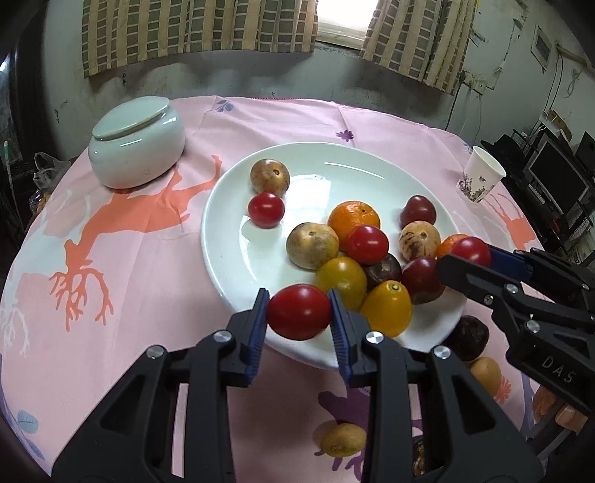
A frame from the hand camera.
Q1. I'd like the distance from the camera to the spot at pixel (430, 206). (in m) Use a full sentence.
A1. The spot at pixel (430, 206) has a depth from the camera of 0.209 metres.

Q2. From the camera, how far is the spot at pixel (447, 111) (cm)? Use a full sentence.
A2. From where the picture was taken, the spot at pixel (447, 111) is about 81.6 centimetres away.

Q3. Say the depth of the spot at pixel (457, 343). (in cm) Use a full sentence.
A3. From where the picture was taken, the spot at pixel (457, 343) is about 14.5 centimetres away.

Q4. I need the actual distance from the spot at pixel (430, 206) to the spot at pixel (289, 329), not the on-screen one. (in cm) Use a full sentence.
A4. The distance of the spot at pixel (430, 206) from the spot at pixel (289, 329) is about 19.5 centimetres.

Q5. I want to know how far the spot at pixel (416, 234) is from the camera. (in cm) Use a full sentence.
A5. The z-distance from the camera to the spot at pixel (416, 234) is 18.8 centimetres.

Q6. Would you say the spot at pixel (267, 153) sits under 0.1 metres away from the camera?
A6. nope

